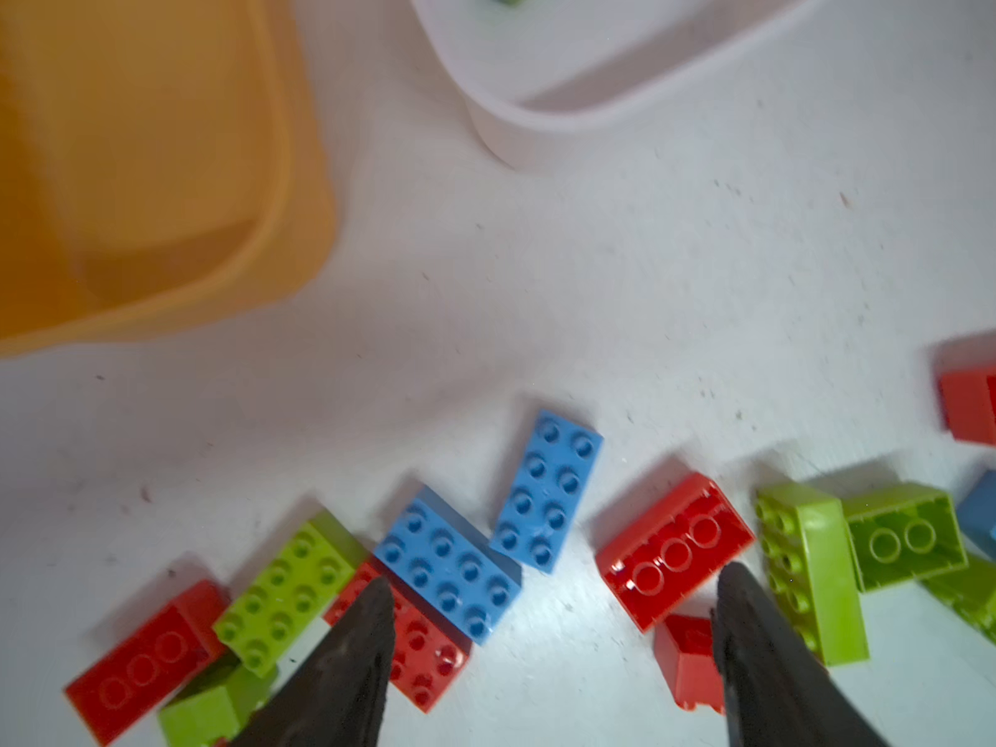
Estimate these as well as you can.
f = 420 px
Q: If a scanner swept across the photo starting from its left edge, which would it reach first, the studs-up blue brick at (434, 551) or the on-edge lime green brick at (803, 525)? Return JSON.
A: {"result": "the studs-up blue brick"}
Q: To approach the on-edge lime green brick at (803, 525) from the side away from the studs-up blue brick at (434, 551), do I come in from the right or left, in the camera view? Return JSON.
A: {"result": "right"}
